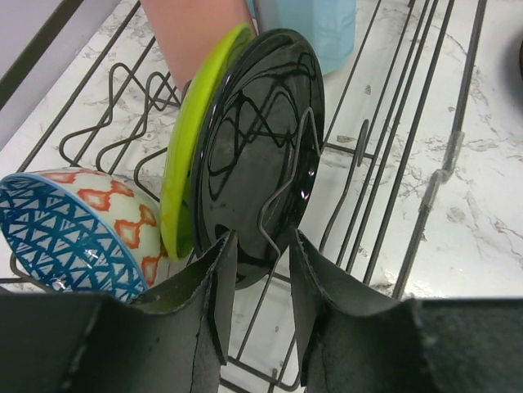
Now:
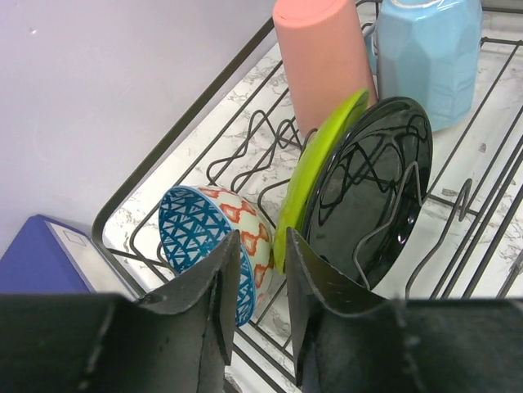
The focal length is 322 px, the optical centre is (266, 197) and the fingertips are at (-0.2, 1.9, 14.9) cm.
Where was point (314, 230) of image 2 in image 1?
[206, 202]
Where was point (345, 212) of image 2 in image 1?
[242, 176]
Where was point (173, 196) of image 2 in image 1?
[11, 189]
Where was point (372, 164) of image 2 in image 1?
[264, 117]
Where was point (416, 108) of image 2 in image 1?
[303, 45]
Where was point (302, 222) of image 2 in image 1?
[189, 195]
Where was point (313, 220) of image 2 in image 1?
[202, 191]
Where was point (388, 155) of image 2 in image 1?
[280, 107]
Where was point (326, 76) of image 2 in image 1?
[196, 14]
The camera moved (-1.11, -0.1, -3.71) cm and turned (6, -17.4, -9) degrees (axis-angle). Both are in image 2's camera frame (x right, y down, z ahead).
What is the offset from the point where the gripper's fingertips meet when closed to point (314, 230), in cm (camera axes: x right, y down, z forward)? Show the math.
In image 1: (206, 202)
Lens distortion: small
Without the rotation = (206, 202) rotated by (-6, 17.4, 9) degrees = (302, 234)
Parallax in x = 302 - 314 = -12 px
Pixels from centre = 302 - 266 = 36 px
Depth = (focal length * move right - pixels from centre * move ahead) / parallax = (322 * (-1.11) - 36 * (-3.71)) / (-12) = (-357.42 - (-133.56)) / (-12) = -223.86 / (-12) = 18.7 cm
Right of the camera = (x - centre x) * depth / focal length = (314 - 266) * 18.7 / 322 = 2.8 cm
Down from the camera = (y - centre y) * depth / focal length = (230 - 197) * 18.7 / 322 = 1.9 cm
From the fingertips = (right, down, depth) - fingertips = (2.8, 1.9, 18.7) - (-0.2, 1.9, 14.9) = (3.0, 0.0, 3.8) cm
Between the fingers? no
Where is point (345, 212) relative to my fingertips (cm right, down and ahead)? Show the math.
In image 1: (242, 176)
Lens distortion: small
Without the rotation = (242, 176) rotated by (-6, 17.4, 9) degrees = (342, 214)
Parallax in x = 342 - 345 = -3 px, too small to triangulate
Depth ≈ 19.8 cm
Right of the camera = (x - centre x) * depth / focal length = (345 - 266) * 19.8 / 322 = 4.9 cm
Down from the camera = (y - centre y) * depth / focal length = (212 - 197) * 19.8 / 322 = 0.9 cm
From the fingertips = (right, down, depth) - fingertips = (4.9, 0.9, 19.8) - (-0.2, 1.9, 14.9) = (5.1, -1.0, 4.9) cm
Between the fingers? no
